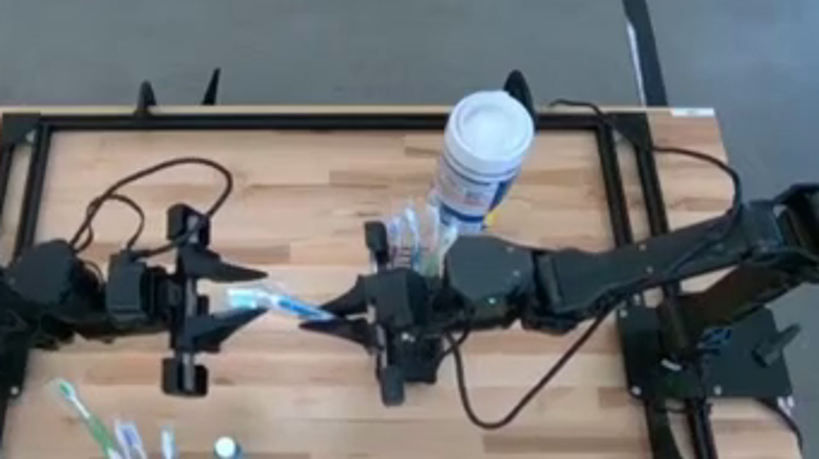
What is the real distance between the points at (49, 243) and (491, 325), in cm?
42.9
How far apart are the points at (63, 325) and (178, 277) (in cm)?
14.6
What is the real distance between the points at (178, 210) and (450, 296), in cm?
27.5
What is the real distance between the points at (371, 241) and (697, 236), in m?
0.299
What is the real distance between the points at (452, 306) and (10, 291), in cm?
43.6
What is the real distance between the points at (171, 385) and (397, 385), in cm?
21.1
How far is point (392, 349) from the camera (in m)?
0.759
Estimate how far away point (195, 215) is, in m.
0.759
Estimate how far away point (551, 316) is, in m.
0.719
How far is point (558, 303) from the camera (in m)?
0.725
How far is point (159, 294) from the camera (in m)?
0.721
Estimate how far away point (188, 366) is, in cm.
71.8
